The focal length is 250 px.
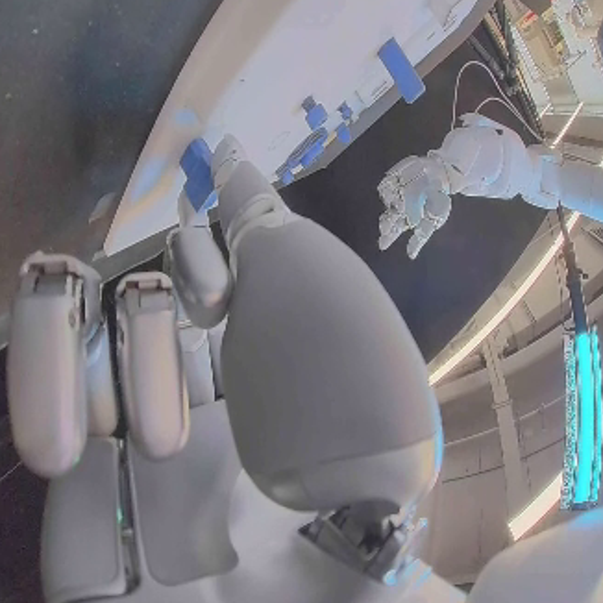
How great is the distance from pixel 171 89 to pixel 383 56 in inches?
5.48

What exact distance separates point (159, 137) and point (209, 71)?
33 mm

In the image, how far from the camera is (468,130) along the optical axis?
294 mm

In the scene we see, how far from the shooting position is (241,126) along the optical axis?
0.109m

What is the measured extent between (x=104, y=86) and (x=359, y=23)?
0.110 meters

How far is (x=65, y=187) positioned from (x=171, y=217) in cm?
11.1

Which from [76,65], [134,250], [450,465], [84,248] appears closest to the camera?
[76,65]

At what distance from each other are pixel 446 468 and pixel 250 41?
321.2cm

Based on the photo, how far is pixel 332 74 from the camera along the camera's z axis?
0.122 m

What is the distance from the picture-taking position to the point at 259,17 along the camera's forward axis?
0.056m

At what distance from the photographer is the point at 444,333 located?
4.728 feet

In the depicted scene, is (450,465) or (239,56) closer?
(239,56)

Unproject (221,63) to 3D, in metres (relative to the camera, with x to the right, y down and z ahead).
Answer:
(-0.025, -0.064, 0.065)

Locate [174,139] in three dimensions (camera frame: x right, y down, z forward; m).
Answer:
(-0.055, -0.057, 0.091)

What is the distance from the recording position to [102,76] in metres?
0.044

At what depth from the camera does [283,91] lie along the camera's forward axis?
0.103 meters

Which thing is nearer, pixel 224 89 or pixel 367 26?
pixel 224 89

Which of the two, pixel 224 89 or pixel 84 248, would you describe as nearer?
pixel 224 89

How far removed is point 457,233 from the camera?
1.216 meters

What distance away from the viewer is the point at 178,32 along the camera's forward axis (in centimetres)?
5.2

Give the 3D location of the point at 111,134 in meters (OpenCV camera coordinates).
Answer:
(-0.070, -0.049, 0.066)

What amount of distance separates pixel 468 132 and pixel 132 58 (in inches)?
16.19

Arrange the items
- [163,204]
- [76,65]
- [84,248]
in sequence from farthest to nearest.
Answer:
[163,204]
[84,248]
[76,65]
